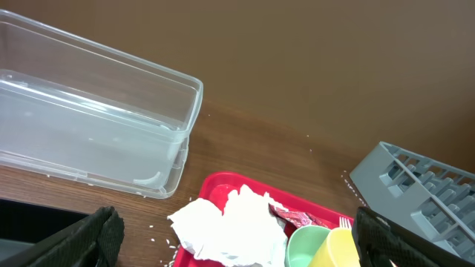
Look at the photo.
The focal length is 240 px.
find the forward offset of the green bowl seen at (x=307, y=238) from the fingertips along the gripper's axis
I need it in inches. 5.5 inches
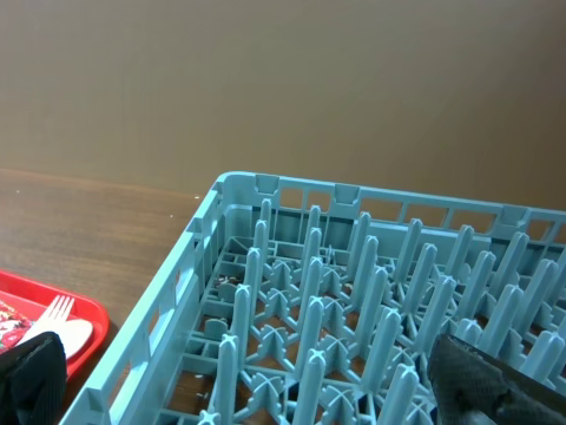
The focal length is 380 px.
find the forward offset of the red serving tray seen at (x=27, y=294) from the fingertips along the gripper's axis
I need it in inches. 9.2 inches
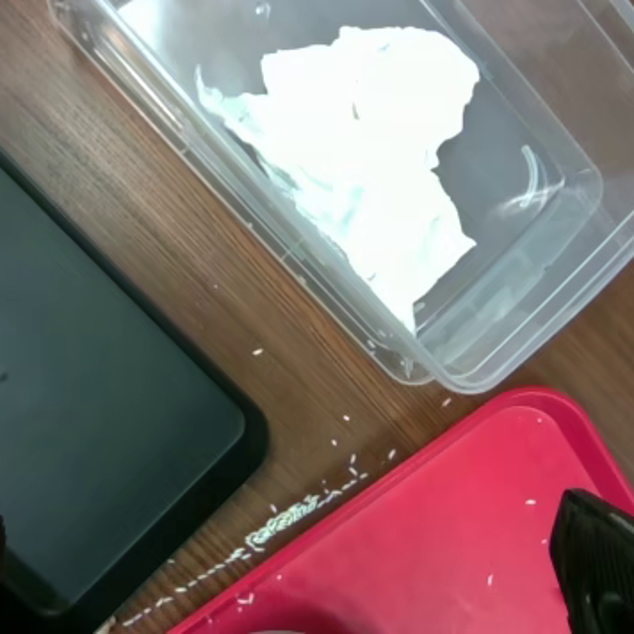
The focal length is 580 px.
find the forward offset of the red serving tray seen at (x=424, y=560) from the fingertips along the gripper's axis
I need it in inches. 7.4 inches
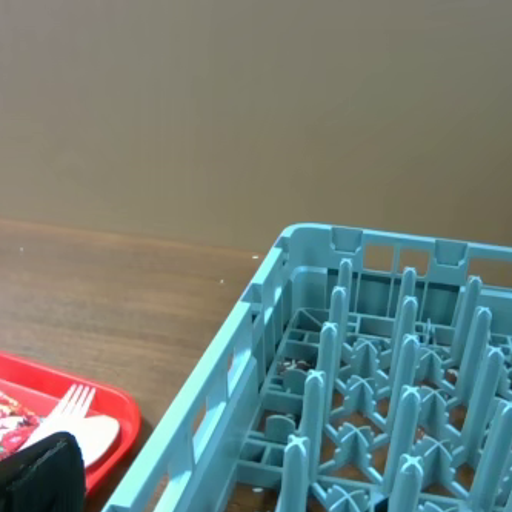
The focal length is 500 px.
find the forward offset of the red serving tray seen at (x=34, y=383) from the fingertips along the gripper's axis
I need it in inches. 9.3 inches
